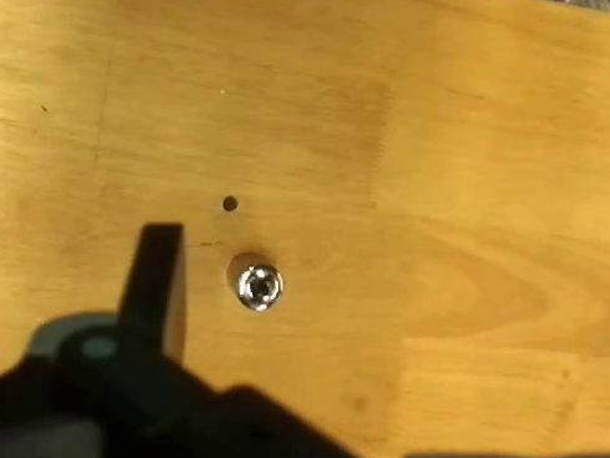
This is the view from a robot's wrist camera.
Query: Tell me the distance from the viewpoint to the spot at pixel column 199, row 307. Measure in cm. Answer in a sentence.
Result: The estimated depth of the spot at pixel column 199, row 307 from the camera is 53.3cm.
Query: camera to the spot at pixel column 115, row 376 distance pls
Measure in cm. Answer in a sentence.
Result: The camera is separated from the spot at pixel column 115, row 376 by 10.9cm.
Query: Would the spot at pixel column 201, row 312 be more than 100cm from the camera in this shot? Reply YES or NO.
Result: NO
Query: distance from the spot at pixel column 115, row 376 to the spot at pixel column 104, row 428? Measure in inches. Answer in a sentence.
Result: In the real scene, the spot at pixel column 115, row 376 and the spot at pixel column 104, row 428 are separated by 0.3in, point to point.
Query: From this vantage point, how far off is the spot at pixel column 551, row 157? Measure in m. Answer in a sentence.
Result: The spot at pixel column 551, row 157 sits 0.578m from the camera.
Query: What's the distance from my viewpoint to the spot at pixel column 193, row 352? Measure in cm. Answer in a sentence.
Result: From the viewpoint of this photo, the spot at pixel column 193, row 352 is 53.7cm away.
